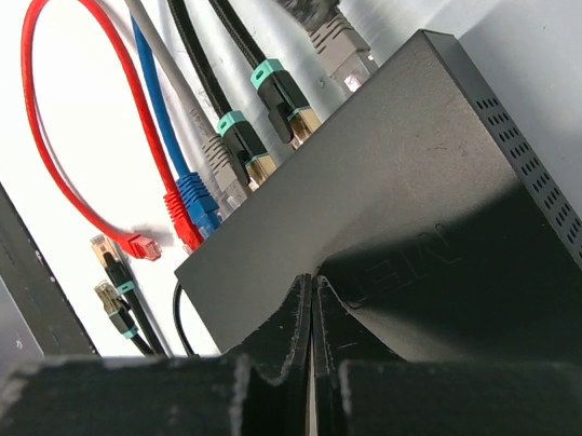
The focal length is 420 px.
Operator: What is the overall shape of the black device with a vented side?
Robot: A flat rectangular box
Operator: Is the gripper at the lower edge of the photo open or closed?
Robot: The gripper is closed.
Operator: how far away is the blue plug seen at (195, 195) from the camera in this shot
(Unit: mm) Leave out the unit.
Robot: 205
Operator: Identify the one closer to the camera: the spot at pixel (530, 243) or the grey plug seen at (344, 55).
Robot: spot at pixel (530, 243)
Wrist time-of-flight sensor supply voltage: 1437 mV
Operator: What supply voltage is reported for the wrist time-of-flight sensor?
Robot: The reported supply voltage is 1437 mV.
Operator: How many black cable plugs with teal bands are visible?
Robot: Four plugs
